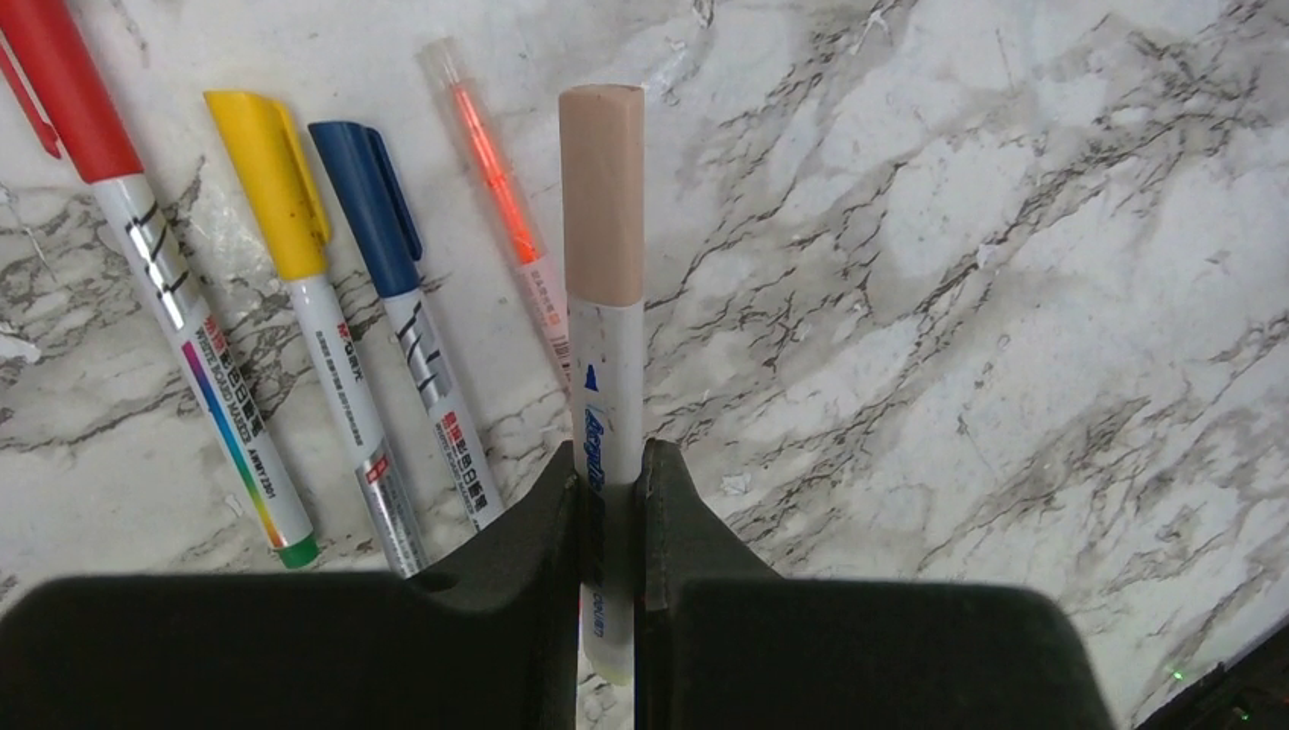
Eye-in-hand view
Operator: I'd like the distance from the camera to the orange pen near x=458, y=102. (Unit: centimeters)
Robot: about 16.3cm
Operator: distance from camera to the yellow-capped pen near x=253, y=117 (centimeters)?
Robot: about 14.1cm
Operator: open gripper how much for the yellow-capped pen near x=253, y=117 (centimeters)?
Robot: about 1.4cm
